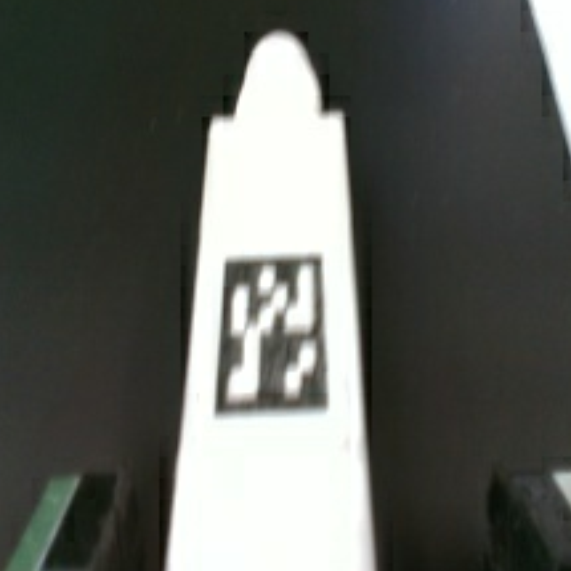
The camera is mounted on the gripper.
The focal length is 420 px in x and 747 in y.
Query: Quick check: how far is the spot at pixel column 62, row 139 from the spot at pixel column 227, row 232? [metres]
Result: about 0.088 metres
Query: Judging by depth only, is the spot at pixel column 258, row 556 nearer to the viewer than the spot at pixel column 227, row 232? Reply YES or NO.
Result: YES
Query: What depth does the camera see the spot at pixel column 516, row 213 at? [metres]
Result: about 0.124 metres
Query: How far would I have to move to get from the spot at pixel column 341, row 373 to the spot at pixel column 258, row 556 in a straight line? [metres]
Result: about 0.022 metres
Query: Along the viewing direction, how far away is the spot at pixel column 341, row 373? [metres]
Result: about 0.073 metres
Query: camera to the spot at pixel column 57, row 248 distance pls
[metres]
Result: about 0.126 metres
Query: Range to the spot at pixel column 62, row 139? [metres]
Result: about 0.143 metres
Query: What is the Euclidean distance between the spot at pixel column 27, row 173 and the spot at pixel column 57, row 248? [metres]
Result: about 0.024 metres
